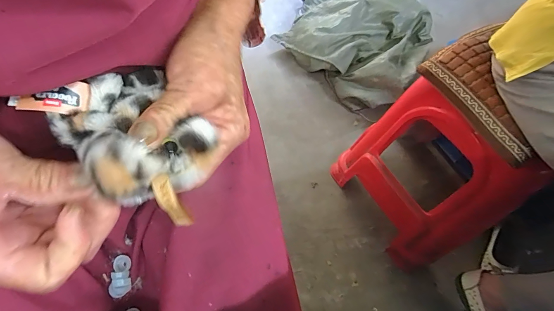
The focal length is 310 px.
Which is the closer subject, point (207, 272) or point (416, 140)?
point (207, 272)

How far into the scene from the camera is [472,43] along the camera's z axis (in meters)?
0.621

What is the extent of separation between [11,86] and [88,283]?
187mm

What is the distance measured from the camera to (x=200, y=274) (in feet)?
0.752

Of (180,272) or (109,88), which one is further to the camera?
(180,272)

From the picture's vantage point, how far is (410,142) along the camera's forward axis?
3.878 ft

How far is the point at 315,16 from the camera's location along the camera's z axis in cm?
128.5

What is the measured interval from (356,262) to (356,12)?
96.7 centimetres

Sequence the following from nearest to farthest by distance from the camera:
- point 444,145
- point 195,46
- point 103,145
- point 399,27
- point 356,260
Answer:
1. point 103,145
2. point 195,46
3. point 356,260
4. point 444,145
5. point 399,27

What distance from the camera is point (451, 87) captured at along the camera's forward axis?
0.594 meters

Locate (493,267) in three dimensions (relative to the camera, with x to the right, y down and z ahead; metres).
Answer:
(0.593, 0.312, 0.910)

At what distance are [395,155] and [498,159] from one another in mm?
608

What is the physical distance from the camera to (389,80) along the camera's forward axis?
3.829 ft

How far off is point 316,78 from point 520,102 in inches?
31.35

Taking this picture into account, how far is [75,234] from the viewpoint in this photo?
0.150 m

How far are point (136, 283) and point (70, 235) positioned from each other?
0.156 meters

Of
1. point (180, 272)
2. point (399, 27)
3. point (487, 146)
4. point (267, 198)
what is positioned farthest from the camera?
point (399, 27)

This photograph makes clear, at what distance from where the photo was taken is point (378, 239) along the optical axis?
3.121ft

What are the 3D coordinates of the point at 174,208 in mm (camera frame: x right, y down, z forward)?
(-59, 30, 169)

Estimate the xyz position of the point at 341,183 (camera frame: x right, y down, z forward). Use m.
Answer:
(0.204, 0.090, 1.017)

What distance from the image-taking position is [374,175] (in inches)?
34.30

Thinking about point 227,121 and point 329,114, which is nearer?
point 227,121
